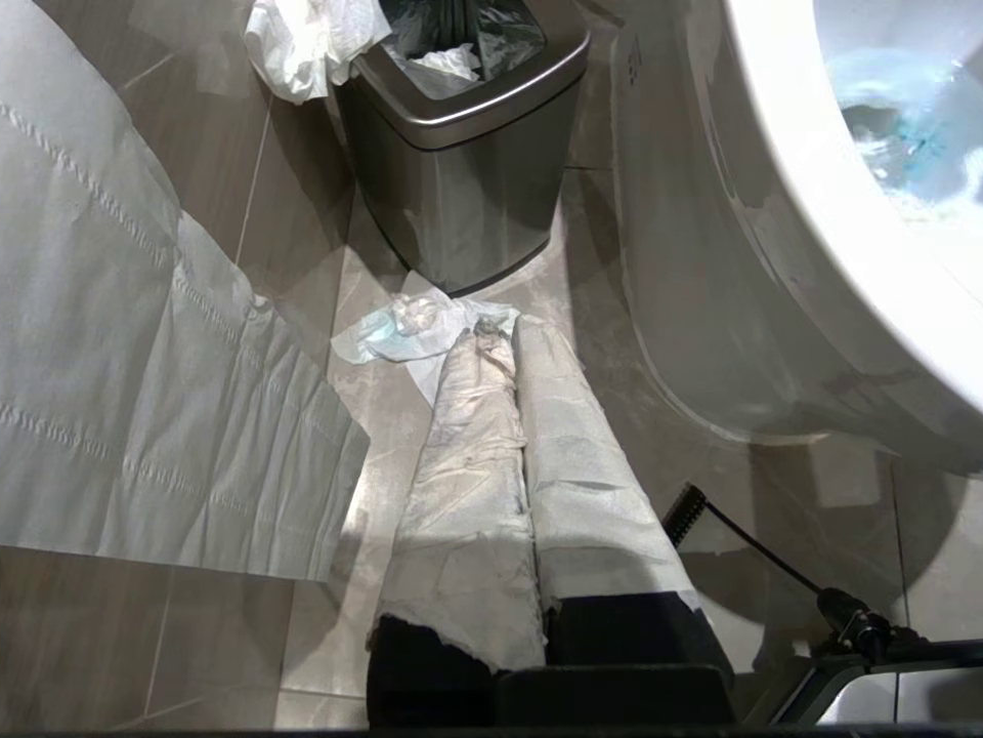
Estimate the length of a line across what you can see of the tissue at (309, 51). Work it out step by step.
Physical span ~ 8.9 cm
Endpoints: (248, 51), (364, 51)
Span in the image = 364 - 248 = 116 px
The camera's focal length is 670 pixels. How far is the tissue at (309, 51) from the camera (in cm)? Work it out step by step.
Distance from the camera = focal length * physical span / span in the image = 670 * 8.9 / 116 = 51.4 cm
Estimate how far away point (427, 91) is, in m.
0.54
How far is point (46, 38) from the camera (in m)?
0.13
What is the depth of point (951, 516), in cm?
67.6
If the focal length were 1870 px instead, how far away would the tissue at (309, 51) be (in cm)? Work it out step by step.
Distance from the camera = focal length * physical span / span in the image = 1870 * 8.9 / 116 = 143.5 cm
